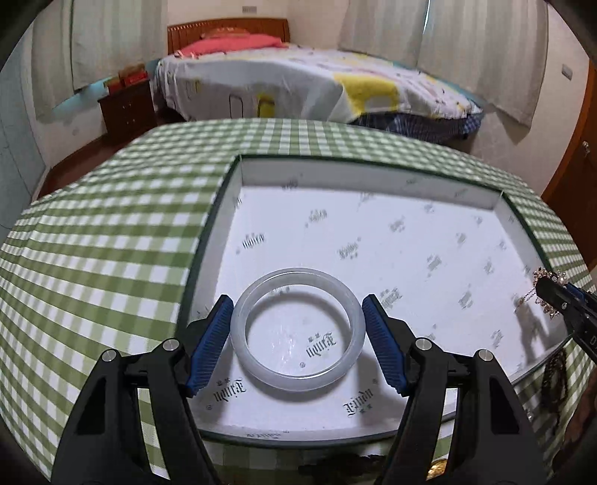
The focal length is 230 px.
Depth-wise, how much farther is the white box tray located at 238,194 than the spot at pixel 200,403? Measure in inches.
It's 4.4 inches deeper.
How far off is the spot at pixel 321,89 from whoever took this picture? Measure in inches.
15.5 inches or so.
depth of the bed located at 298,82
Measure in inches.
I'd say 16.7 inches.
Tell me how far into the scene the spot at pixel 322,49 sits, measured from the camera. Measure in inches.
About 61.4 inches.
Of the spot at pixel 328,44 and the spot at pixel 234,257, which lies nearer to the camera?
It's the spot at pixel 234,257.
